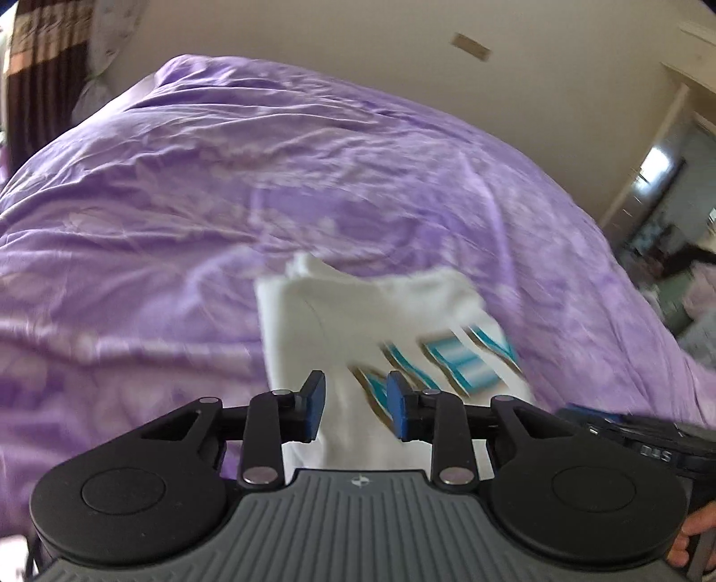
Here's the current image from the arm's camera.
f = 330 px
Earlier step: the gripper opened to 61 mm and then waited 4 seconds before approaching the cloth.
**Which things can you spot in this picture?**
I can see a piece of clothing, a bed cover, a two-fingered gripper, a curtain, a wall, and part of a hand at the right edge.

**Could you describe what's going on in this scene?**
A gripper is held over a bed with a rumpled patterned cover, facing a pale garment with bold printed markings. A plain wall rises behind the bed, with a curtain at the upper left. On the right, a hand is near another dark device, and some cluttered items sit in the background.

**distance the beige wall seen at (358, 54) and the point seen at (358, 313)
Report lengths in cm.**
around 176.9 cm

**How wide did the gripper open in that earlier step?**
The gripper opened to 61 mm.

**camera distance: the beige wall seen at (358, 54) less than the purple bedspread seen at (178, 201)?**
nope

**Judging from the image, how far is the purple bedspread seen at (178, 201) from the point at (382, 76)? Report lengths in cm.**
around 170.5 cm

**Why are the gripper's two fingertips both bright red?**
They aren't red; they're black and blue.

